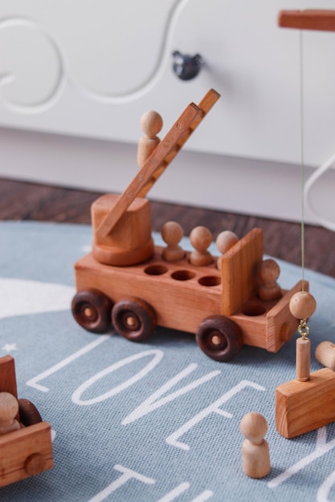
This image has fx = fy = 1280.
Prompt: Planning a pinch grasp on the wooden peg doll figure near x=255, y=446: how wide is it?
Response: 20 mm.

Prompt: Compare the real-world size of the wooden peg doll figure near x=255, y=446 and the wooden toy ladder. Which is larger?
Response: The wooden toy ladder.

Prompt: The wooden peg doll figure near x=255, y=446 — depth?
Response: 994 mm.

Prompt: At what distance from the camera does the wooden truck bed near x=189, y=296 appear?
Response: 1151 mm.

